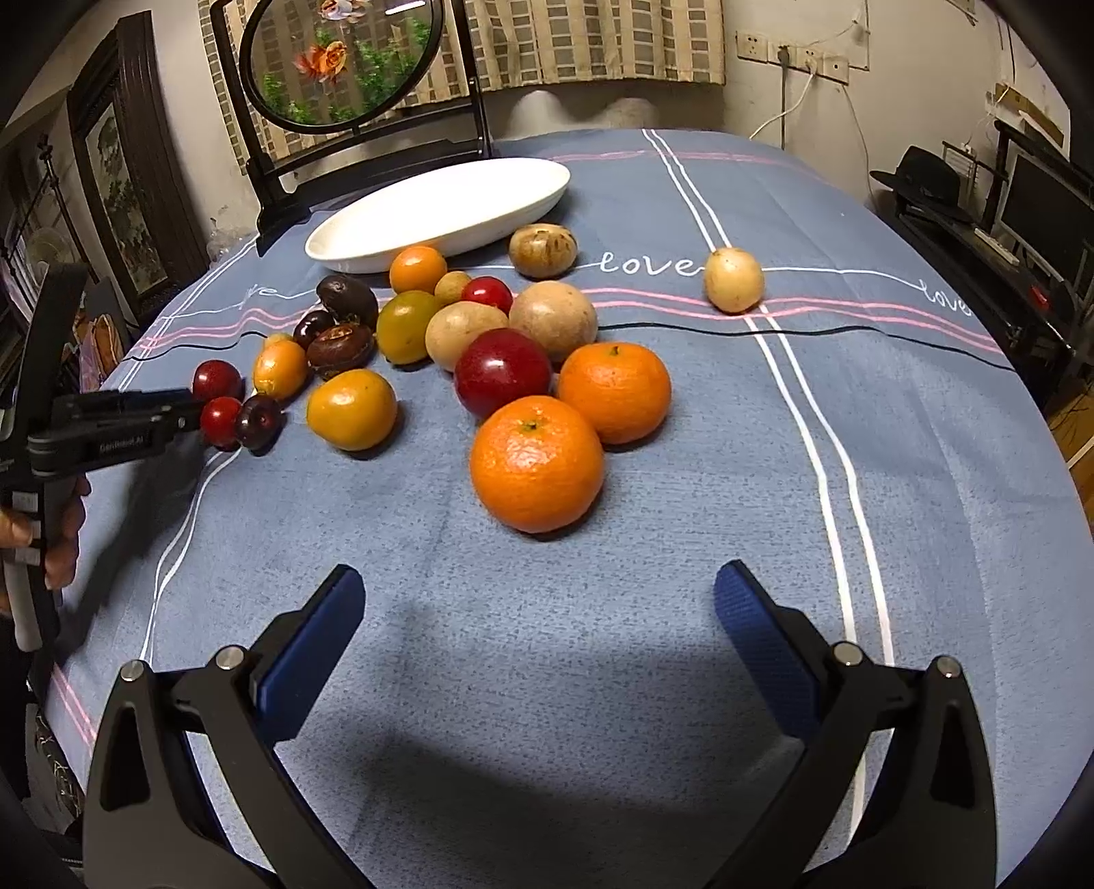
in the photo, does the white plate located at (457, 208) have to go down or up to get to the orange located at (537, 458)? -> down
Does sliding the white plate located at (457, 208) across to the yellow fruit located at (355, 409) bring it closer to the camera or take it farther from the camera? -> closer
Across the image, toward the orange located at (537, 458), which way does the yellow fruit located at (355, 409) need to go? Left or right? -> right
Along the camera's depth axis, is the tan fruit located at (453, 328) farther or closer than the white plate located at (457, 208)? -> closer
if the fingers only open to 100 millimeters, is the orange located at (537, 458) narrow enough for them? -> yes
If the robot picked up the tan fruit located at (453, 328) and carried it to the orange located at (537, 458), would that object end up farther from the camera or closer to it than where it started? -> closer
